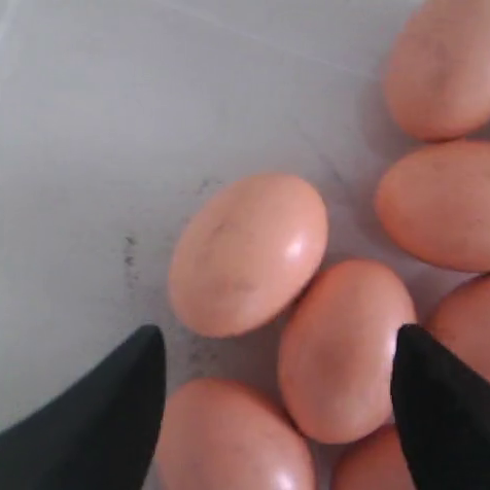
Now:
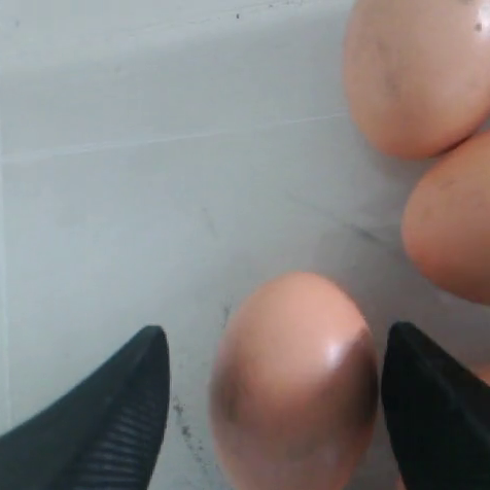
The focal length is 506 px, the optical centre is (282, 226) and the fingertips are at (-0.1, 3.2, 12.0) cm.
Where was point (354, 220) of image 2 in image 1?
[333, 160]
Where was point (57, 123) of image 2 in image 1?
out of view
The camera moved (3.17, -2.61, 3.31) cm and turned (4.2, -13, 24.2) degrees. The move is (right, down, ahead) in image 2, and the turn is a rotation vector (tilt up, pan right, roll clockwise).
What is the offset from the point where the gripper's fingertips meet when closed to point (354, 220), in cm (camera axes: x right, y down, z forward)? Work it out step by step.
In image 1: (333, 160)
Lens distortion: small
Corrected for the turn = (333, 160) rotated by (-4.2, 13, -24.2) degrees = (424, 154)
Shift in x = 424 - 354 = 70 px
Pixels from centre = 424 - 282 = 142 px
Depth = (focal length * move right - pixels from centre * move ahead) / shift = (506 * 3.17 - 142 * 3.31) / 70 = (1604.02 - 470.02) / 70 = 1134 / 70 = 16.2 cm
Right of the camera = (x - centre x) * depth / focal length = (354 - 282) * 16.2 / 506 = 2.3 cm
Down from the camera = (y - centre y) * depth / focal length = (220 - 226) * 16.2 / 506 = -0.2 cm
From the fingertips = (right, down, depth) - fingertips = (2.3, -0.2, 16.2) - (-0.1, 3.2, 12.0) = (2.4, -3.4, 4.2) cm
Between the fingers? no
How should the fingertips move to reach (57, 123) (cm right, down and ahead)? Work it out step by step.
In image 1: out of view, so can't triangulate
Depth: about 20.1 cm
Right of the camera = (x - centre x) * depth / focal length = (57 - 282) * 20.1 / 506 = -8.9 cm
Down from the camera = (y - centre y) * depth / focal length = (123 - 226) * 20.1 / 506 = -4.1 cm
From the fingertips = (right, down, depth) - fingertips = (-8.9, -4.1, 20.1) - (-0.1, 3.2, 12.0) = (-8.8, -7.3, 8.1) cm
Between the fingers? no
